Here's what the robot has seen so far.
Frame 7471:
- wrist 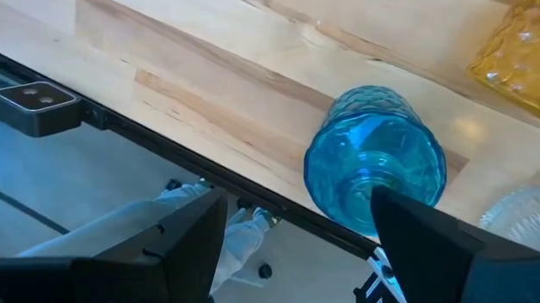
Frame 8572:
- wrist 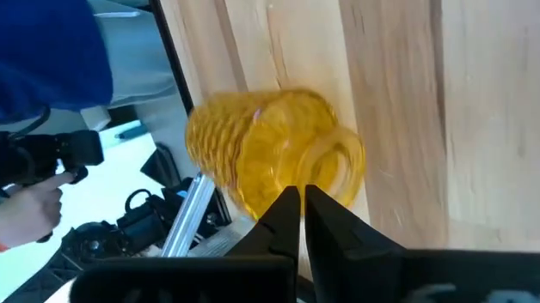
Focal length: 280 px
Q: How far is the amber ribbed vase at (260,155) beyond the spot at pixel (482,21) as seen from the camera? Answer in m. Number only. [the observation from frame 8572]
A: 0.040
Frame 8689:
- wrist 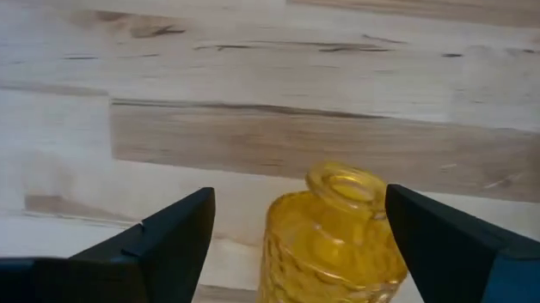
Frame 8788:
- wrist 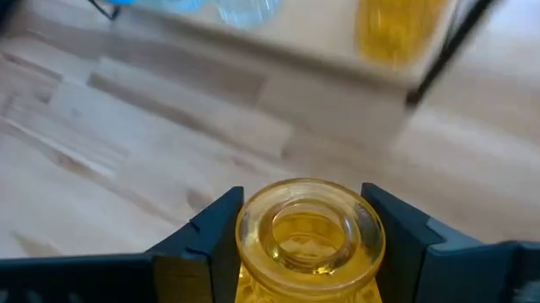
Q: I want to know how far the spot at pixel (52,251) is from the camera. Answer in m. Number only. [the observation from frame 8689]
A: 0.202
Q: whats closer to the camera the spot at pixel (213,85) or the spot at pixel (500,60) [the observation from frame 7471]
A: spot at pixel (500,60)
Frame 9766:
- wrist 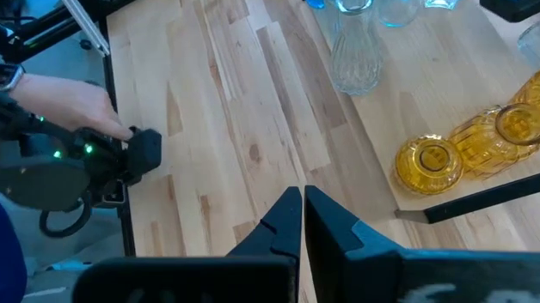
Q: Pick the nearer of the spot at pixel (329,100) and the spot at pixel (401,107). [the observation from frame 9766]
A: spot at pixel (401,107)
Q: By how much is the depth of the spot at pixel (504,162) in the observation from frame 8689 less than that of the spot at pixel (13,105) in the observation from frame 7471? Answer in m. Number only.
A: 0.062
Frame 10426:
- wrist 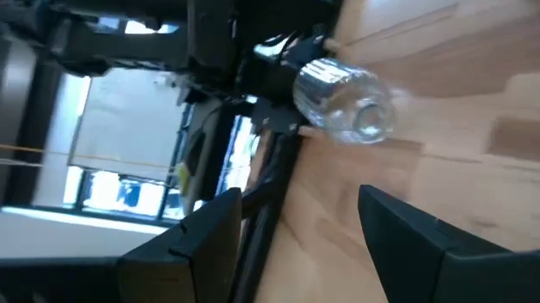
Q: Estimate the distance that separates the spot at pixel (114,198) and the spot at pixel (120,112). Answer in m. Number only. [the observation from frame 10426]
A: 1.016
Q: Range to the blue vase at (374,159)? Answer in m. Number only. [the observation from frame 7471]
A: 0.112
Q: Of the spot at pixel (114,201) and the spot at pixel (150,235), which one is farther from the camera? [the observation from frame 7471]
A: spot at pixel (114,201)
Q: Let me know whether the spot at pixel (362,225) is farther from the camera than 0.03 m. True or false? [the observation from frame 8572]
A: true
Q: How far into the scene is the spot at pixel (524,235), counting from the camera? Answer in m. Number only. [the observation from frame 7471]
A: 0.174
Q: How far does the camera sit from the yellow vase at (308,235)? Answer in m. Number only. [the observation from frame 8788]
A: 0.086
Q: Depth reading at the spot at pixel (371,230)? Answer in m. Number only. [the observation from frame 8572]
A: 0.069
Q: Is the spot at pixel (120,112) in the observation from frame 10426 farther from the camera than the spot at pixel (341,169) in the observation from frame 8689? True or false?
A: true
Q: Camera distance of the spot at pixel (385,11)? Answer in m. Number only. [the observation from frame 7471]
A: 0.173
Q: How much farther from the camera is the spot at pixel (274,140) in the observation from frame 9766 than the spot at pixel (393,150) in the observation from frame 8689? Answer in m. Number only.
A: 0.281
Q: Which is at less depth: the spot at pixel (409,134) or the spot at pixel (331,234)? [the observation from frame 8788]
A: spot at pixel (331,234)
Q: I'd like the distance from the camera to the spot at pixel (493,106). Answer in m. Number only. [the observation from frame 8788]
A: 0.244
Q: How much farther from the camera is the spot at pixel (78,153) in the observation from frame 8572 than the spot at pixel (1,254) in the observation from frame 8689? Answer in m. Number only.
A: 0.184
